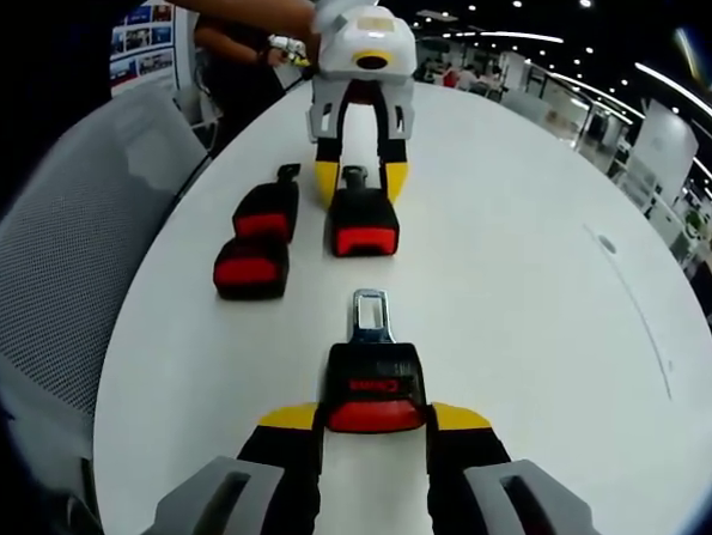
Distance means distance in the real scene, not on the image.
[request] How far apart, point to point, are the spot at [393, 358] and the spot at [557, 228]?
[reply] about 12 in
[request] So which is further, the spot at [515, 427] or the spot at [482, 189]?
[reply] the spot at [482, 189]
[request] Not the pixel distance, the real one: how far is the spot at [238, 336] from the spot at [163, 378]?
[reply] about 3 in
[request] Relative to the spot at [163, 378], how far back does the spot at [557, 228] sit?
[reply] about 5 in
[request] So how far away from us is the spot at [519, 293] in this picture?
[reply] about 7 in
